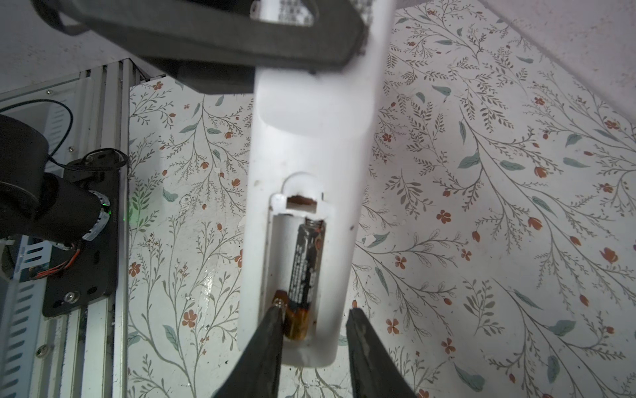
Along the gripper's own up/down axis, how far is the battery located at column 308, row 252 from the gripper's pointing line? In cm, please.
3.1cm up

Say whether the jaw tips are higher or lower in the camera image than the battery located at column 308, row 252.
lower

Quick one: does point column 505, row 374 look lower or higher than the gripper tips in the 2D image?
lower

